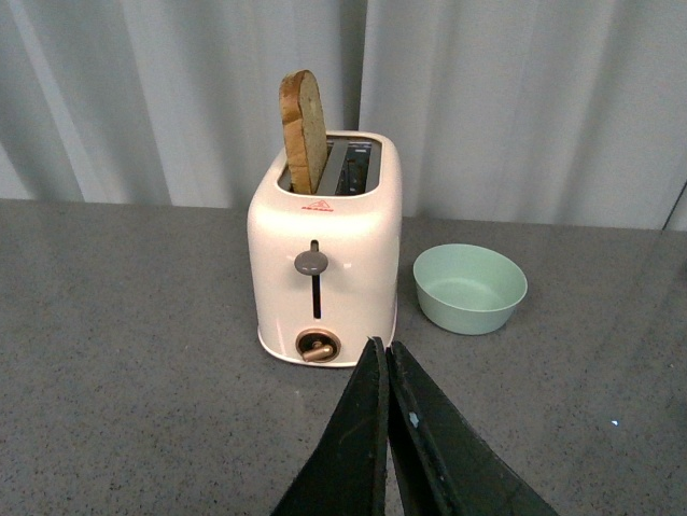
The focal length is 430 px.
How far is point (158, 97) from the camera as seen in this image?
59.5 cm

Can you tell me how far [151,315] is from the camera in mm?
475

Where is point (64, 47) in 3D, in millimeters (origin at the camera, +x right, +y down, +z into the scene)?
(-369, -278, 567)

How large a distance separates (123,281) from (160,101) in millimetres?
257

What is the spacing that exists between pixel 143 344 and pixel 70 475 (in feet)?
0.460

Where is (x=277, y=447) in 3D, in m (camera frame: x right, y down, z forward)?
(-0.053, 0.151, 0.338)

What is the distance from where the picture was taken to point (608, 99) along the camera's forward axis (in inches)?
21.68

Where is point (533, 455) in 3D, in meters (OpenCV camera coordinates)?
(0.150, 0.155, 0.334)

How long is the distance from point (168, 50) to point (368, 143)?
0.979 ft

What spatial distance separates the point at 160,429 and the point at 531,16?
58.4 centimetres

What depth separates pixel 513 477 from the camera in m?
0.061

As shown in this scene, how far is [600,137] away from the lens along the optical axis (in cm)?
57.9

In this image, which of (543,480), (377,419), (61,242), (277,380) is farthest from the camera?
(61,242)

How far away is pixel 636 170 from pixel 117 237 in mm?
746

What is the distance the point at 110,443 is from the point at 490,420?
0.313 metres

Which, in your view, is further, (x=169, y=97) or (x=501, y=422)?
(x=169, y=97)

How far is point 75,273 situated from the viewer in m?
0.546

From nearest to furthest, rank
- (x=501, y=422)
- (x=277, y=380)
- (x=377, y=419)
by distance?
(x=377, y=419), (x=501, y=422), (x=277, y=380)

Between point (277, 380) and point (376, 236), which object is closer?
point (376, 236)

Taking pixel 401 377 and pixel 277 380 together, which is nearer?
pixel 401 377

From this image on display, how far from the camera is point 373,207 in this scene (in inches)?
13.09

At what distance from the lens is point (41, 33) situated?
1.794 feet

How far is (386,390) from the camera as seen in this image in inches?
3.10
